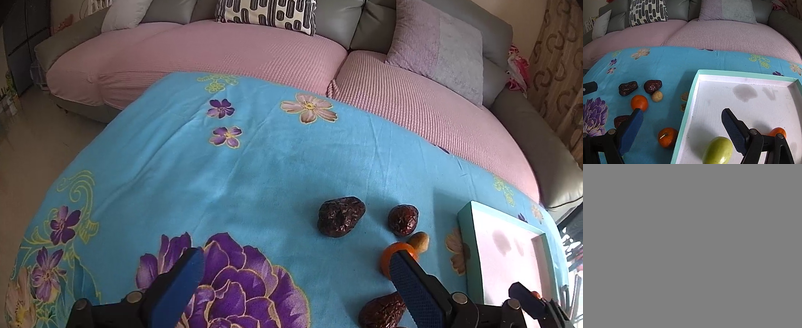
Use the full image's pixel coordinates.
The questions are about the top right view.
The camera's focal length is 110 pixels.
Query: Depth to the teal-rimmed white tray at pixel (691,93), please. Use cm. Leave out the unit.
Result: 19.3
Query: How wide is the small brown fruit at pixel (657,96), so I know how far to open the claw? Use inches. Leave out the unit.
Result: 1.1
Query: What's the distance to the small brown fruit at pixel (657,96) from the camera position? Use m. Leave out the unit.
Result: 0.220
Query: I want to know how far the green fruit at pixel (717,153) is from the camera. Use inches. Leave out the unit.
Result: 4.1
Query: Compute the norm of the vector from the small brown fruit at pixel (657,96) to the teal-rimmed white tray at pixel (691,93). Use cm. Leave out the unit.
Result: 7.4
